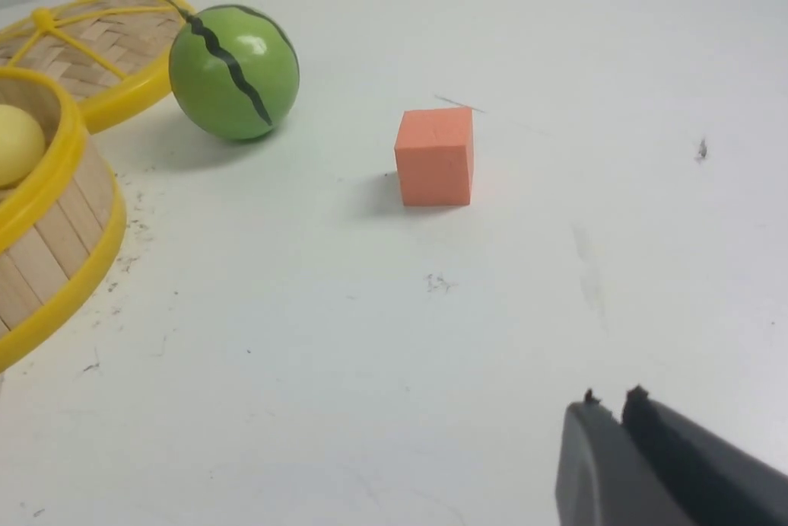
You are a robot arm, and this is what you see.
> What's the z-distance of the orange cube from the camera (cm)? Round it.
32
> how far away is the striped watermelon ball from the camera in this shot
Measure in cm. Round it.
37
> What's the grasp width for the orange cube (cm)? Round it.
4
